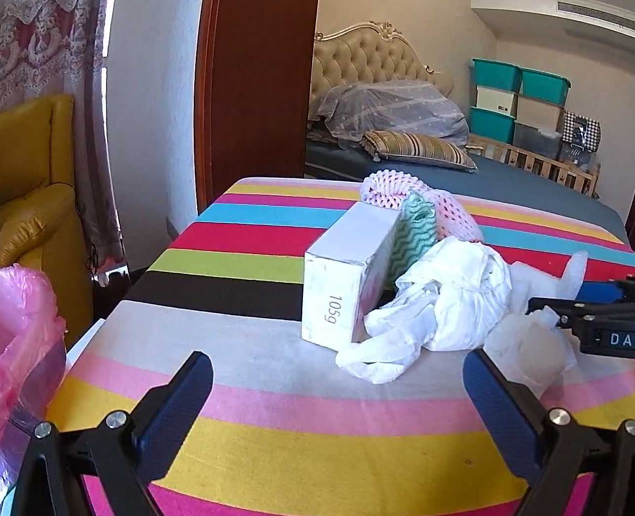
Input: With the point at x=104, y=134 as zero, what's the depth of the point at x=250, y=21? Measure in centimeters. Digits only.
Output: -62
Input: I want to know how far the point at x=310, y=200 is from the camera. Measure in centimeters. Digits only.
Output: 42
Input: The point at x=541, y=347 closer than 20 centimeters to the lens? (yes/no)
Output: Yes
